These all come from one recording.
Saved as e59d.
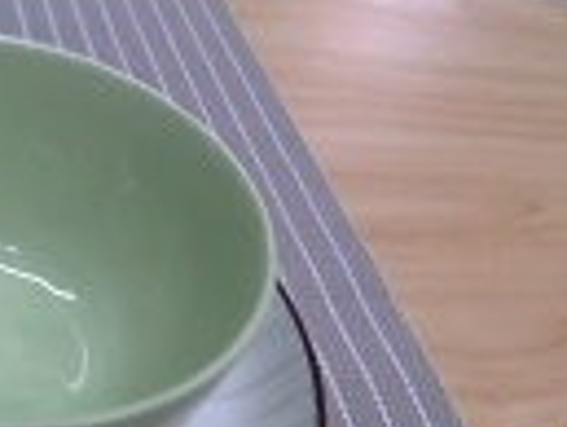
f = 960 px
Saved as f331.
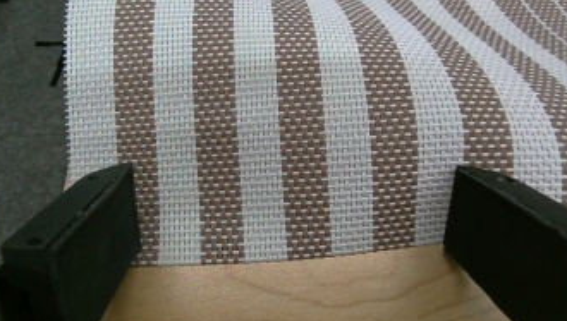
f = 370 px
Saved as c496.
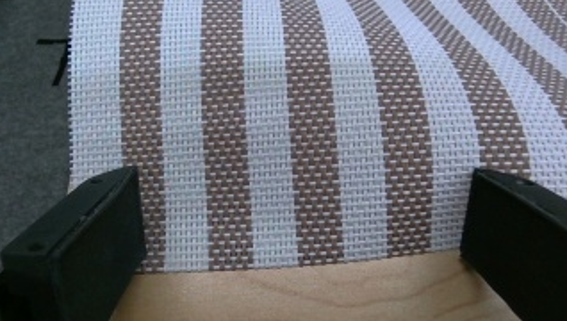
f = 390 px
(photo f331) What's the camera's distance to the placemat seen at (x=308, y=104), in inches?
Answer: Along the camera's viewing axis, the placemat seen at (x=308, y=104) is 3.7in out.
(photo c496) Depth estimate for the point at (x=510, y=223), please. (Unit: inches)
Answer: Along the camera's viewing axis, the point at (x=510, y=223) is 3.0in out.
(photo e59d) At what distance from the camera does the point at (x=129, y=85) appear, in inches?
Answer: From where the picture was taken, the point at (x=129, y=85) is about 9.1in away.
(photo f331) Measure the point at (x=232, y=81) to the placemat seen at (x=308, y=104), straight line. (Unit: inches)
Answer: The estimated distance from the placemat seen at (x=308, y=104) to the point at (x=232, y=81) is 0.8in.
